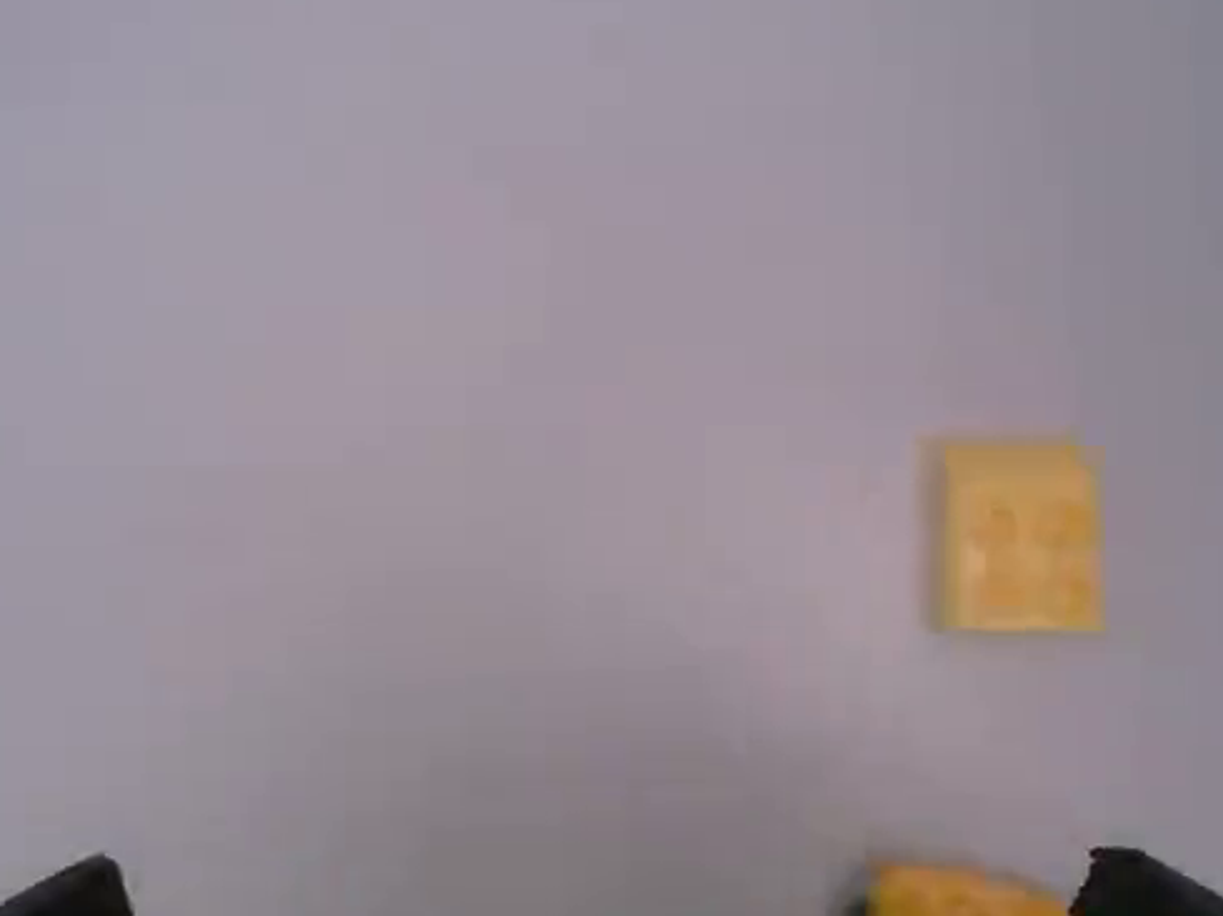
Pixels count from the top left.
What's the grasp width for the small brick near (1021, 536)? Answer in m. 0.039 metres
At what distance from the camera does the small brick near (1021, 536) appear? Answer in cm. 22.3 centimetres
